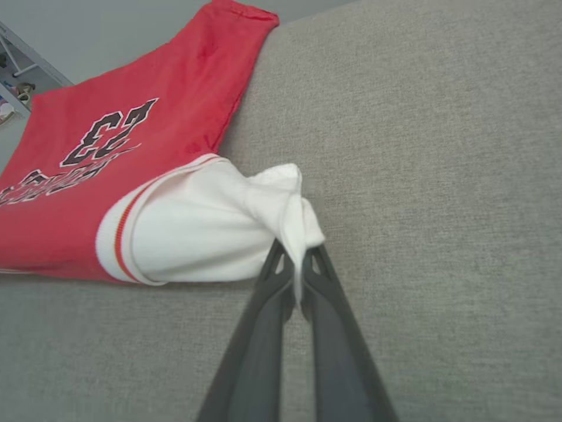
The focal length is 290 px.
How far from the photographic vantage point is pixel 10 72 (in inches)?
82.17

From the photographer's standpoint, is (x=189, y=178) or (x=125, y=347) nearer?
(x=189, y=178)

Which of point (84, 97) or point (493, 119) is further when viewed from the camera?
point (84, 97)

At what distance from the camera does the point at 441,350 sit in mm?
124

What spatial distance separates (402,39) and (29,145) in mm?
414

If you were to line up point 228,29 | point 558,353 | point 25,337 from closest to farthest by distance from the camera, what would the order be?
point 558,353, point 25,337, point 228,29

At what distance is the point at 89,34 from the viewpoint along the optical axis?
1.917 ft

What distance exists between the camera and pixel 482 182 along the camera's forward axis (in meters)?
0.148

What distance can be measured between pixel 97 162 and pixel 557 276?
12.64 inches

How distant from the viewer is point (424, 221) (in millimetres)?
149

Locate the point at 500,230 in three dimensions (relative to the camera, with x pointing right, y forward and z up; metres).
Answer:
(0.106, 0.135, -0.009)

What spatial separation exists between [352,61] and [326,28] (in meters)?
0.073

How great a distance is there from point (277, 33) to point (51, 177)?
0.265 m

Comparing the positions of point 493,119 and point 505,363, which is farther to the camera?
point 493,119

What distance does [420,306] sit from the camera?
13.3 cm

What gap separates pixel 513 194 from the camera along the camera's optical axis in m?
0.140

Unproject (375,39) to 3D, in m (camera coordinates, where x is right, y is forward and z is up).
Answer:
(0.079, 0.235, 0.143)

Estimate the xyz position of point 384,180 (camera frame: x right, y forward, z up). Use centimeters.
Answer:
(6.1, 16.8, 1.8)

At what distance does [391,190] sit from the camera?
16.3 centimetres

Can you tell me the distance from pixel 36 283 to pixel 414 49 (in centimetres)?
35.9

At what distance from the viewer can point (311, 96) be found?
8.80 inches

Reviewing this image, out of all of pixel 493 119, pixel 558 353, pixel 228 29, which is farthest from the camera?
pixel 228 29

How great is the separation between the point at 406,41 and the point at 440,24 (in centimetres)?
3.0
